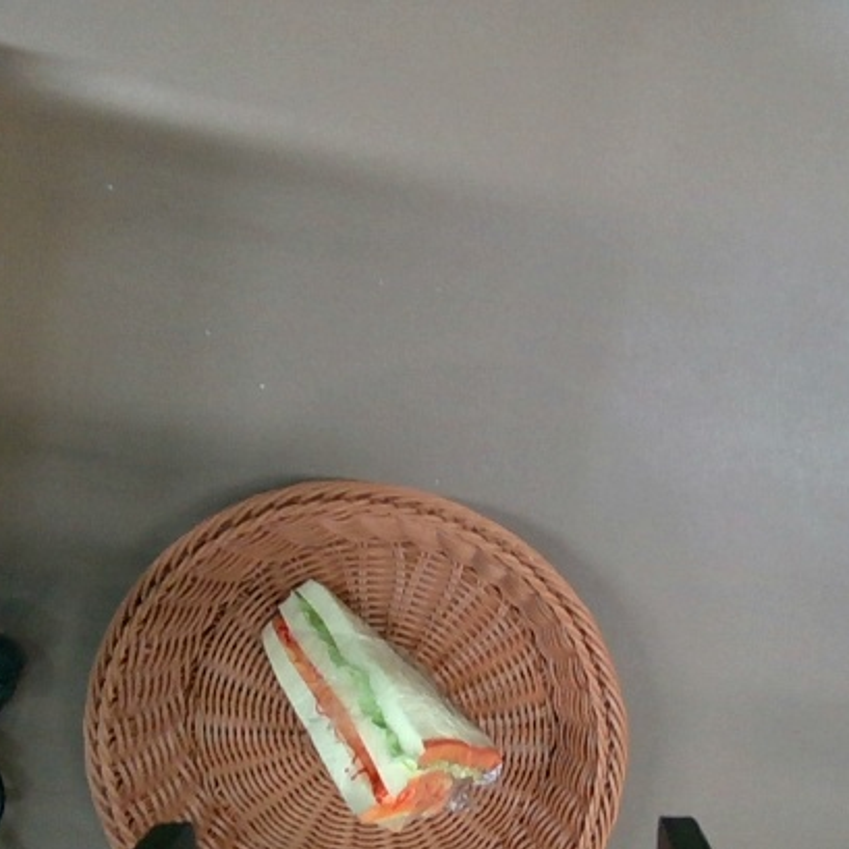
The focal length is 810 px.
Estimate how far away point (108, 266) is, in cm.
45.7
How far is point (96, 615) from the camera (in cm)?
47.9
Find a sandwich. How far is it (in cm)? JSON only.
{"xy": [403, 756], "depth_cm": 36.9}
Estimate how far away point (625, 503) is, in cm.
48.0
